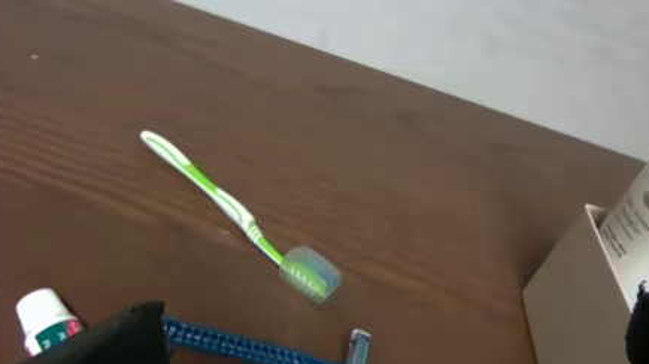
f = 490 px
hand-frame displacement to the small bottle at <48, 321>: 15.3 centimeters left, 9.3 centimeters down, 8.9 centimeters forward
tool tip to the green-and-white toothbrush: 21.0 centimeters
